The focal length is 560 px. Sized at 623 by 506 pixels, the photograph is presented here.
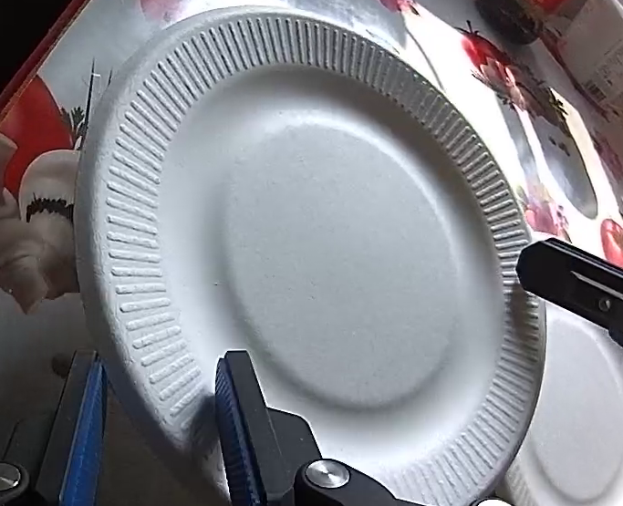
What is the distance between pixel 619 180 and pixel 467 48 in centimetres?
18.6

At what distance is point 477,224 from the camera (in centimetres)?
21.5

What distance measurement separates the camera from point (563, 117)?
41.5 centimetres

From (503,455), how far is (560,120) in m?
0.320

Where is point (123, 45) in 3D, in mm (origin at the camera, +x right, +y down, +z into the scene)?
(-70, -82, 199)

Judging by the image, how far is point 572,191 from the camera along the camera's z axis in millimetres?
359

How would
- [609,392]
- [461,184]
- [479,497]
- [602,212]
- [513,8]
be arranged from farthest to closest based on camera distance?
1. [513,8]
2. [602,212]
3. [609,392]
4. [461,184]
5. [479,497]

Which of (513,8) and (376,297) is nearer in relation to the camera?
(376,297)

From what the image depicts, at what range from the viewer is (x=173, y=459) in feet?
0.376

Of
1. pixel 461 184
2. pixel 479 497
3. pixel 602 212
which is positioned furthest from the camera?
pixel 602 212

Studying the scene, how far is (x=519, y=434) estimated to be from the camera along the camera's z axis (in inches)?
6.91

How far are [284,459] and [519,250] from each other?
15.7cm

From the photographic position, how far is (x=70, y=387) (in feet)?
0.325

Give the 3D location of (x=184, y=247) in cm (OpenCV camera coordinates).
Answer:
(-3.2, -0.1, 14.1)

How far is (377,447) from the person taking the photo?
0.513ft

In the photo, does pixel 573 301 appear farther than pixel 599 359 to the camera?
No

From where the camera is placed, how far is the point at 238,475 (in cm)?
8.9

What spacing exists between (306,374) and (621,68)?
1.519ft

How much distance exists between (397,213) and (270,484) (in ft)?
0.434

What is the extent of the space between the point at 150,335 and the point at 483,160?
0.157m

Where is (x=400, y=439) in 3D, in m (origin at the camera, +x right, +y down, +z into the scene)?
(0.029, 0.055, 0.162)

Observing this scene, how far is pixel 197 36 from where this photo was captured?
15.9cm
